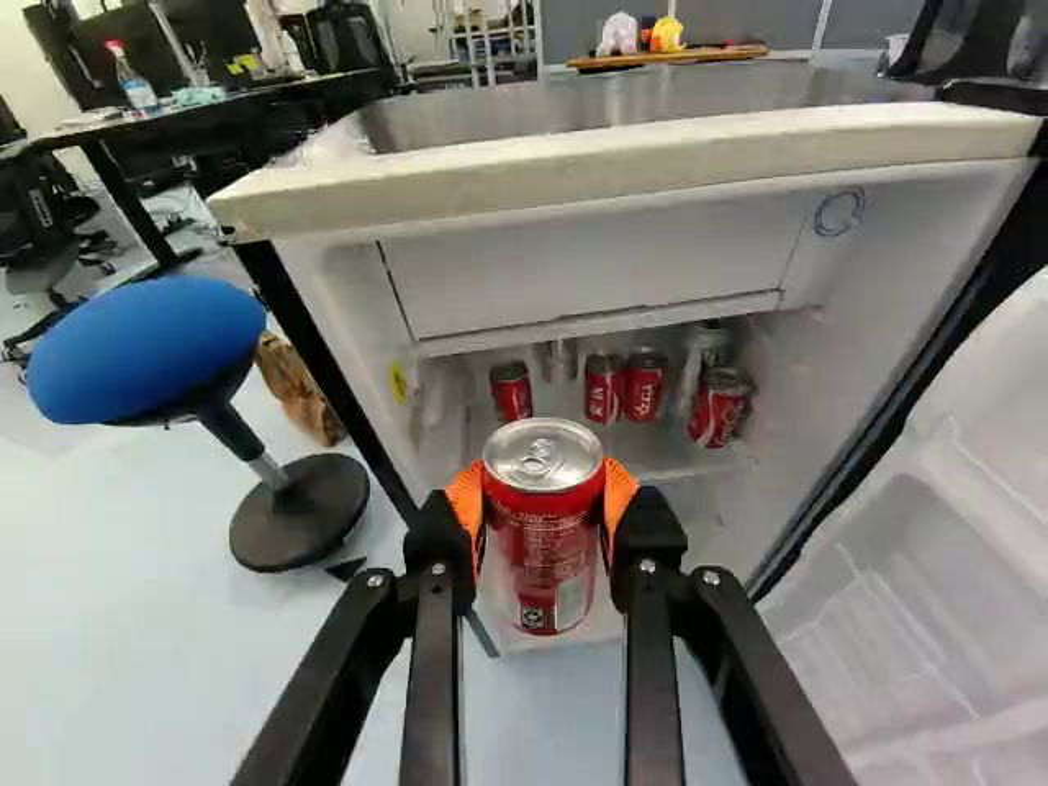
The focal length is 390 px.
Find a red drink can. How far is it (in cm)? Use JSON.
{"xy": [544, 462], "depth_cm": 17.4}
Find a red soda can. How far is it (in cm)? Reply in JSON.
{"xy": [722, 400], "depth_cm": 48.4}
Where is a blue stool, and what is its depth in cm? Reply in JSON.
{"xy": [158, 352], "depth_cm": 52.1}
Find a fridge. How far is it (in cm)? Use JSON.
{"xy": [839, 213], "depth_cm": 29.8}
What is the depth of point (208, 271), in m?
2.320
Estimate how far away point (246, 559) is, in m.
0.821
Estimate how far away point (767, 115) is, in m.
0.206
